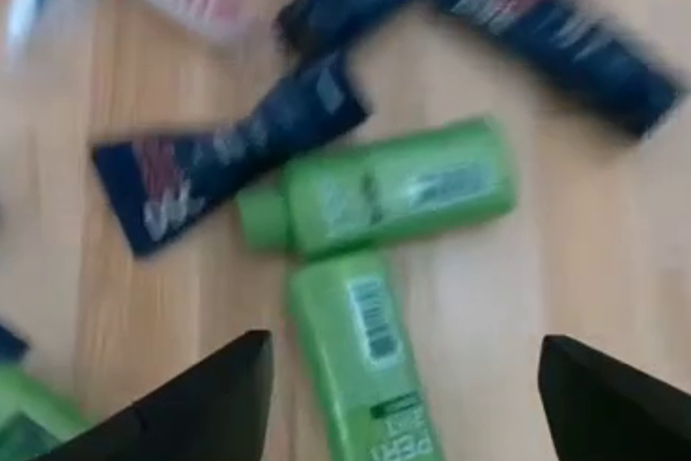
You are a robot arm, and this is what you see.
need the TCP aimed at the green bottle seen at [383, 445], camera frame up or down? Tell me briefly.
Looks like down.

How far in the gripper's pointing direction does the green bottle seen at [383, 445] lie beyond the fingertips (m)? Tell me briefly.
Approx. 0.064 metres.

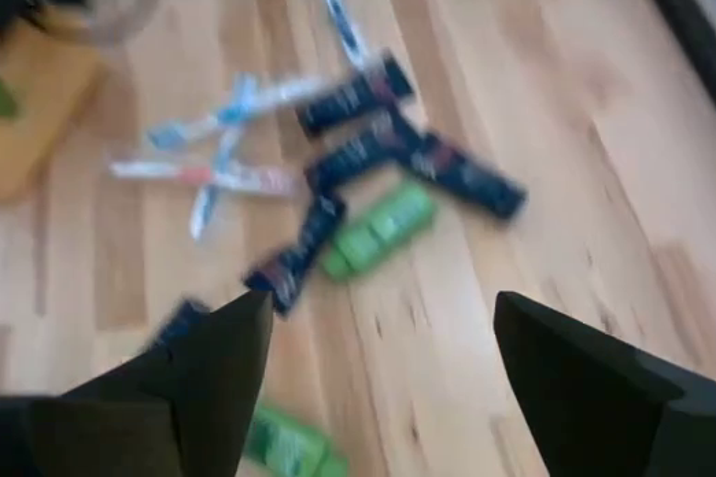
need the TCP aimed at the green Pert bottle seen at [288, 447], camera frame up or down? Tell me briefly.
Looks like down.

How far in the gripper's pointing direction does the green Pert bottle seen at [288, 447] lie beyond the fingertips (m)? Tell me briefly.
Approx. 0.128 metres.

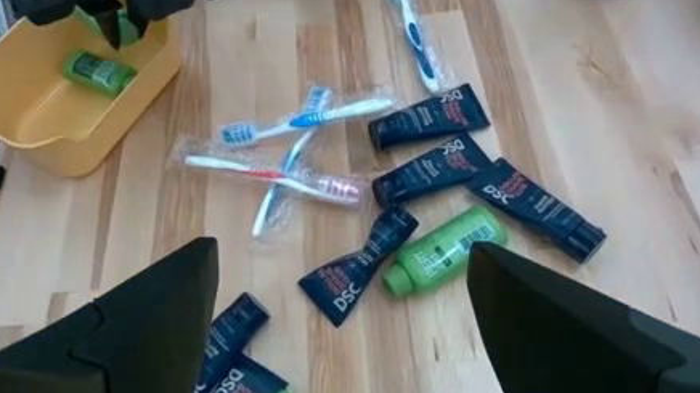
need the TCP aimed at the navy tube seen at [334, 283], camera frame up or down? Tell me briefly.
Looks like down.

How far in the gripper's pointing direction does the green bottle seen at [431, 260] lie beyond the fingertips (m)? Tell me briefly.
Approx. 0.242 metres.

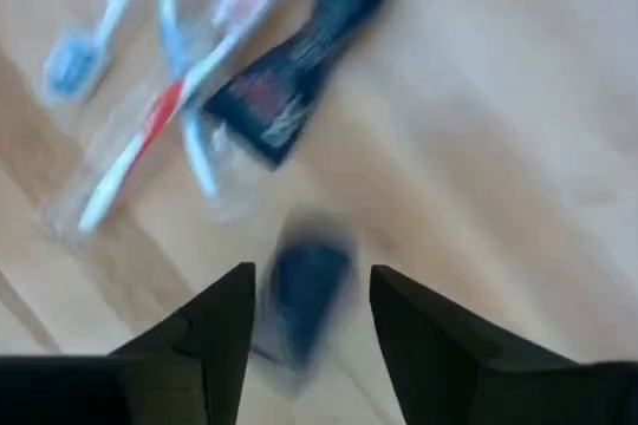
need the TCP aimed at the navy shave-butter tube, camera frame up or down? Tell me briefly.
Looks like up.

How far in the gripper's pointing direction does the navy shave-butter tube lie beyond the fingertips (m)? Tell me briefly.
Approx. 0.087 metres.

